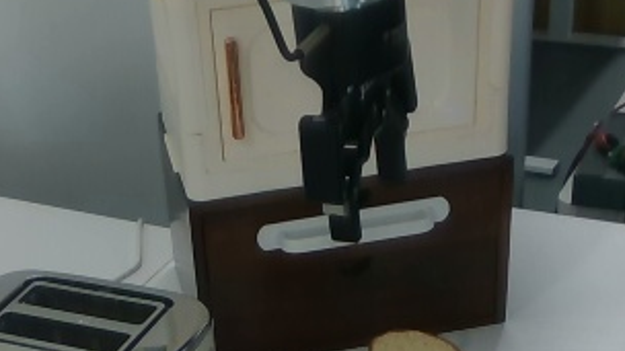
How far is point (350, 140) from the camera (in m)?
0.86
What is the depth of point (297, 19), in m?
0.83
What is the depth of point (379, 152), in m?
0.95
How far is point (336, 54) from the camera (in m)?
0.82
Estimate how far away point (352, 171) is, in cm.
85.4
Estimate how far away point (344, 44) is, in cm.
81.4
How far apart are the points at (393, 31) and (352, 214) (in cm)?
12.8
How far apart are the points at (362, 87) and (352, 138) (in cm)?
3.5
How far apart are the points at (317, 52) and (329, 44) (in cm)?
1.2
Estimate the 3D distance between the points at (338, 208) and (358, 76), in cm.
9.5
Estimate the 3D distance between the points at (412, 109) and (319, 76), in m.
0.12
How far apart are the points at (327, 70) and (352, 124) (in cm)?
4.1
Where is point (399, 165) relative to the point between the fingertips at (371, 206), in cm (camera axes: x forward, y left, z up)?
2.0, -2.4, 3.3
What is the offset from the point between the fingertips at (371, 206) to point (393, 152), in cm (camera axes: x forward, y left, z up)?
1.6, -1.9, 4.2
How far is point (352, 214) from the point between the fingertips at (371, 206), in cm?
5.5
